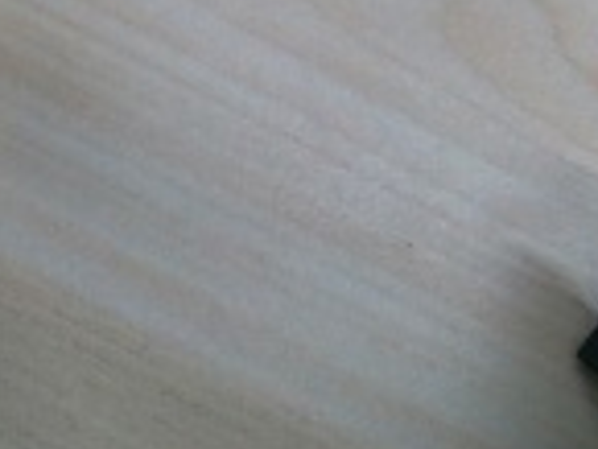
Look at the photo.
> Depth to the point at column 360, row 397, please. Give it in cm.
10.1 centimetres
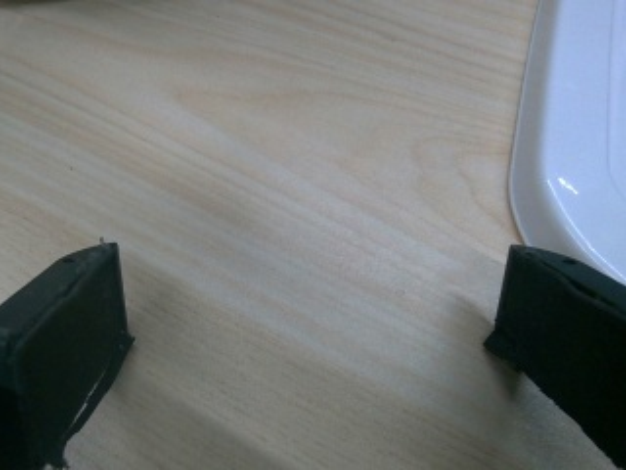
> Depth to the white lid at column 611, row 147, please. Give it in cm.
12.0 centimetres
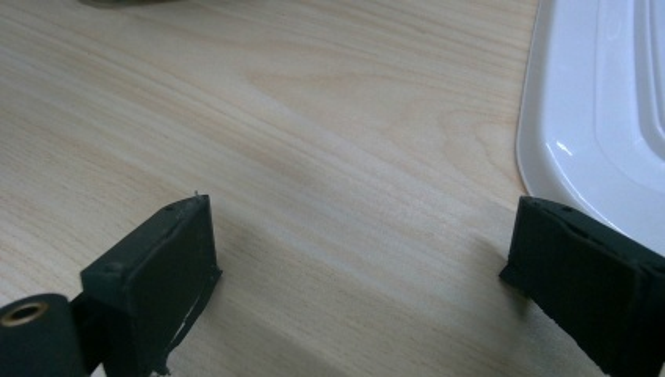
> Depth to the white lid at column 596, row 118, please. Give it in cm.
11.1 centimetres
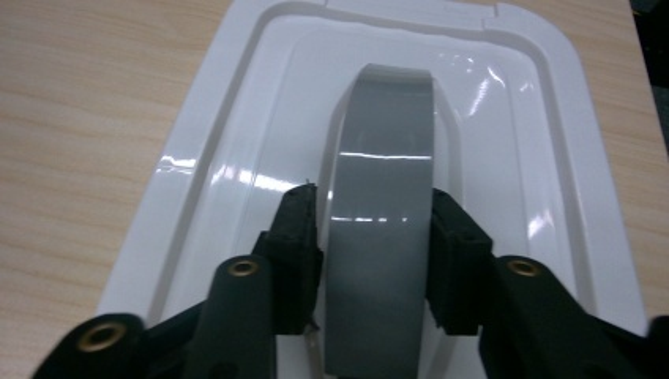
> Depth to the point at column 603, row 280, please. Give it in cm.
11.6 centimetres
